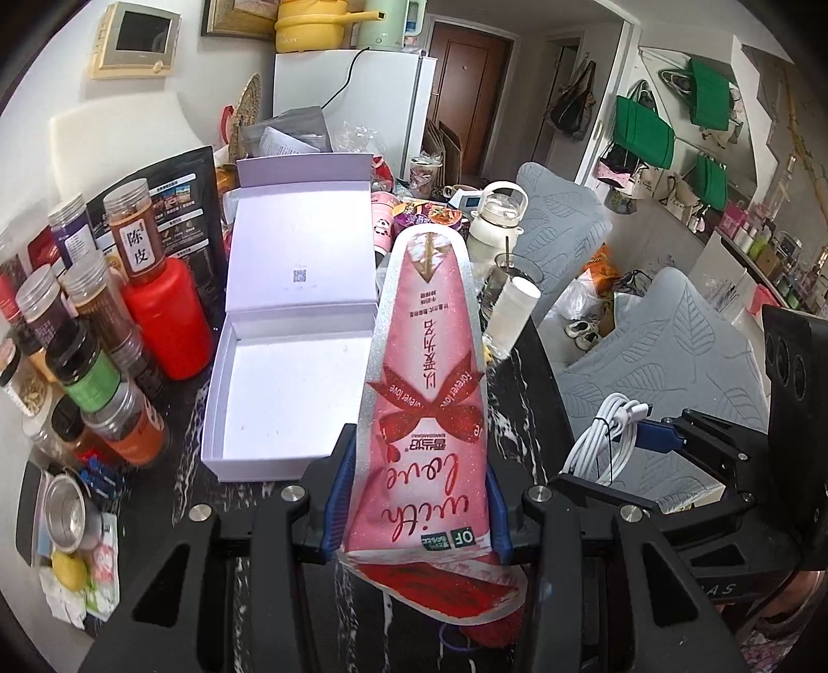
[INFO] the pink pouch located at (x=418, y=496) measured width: 3.9 centimetres
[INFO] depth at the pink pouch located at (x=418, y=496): 8.3 centimetres
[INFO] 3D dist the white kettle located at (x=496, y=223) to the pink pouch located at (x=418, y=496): 56.5 centimetres
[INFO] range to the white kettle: 54.9 centimetres
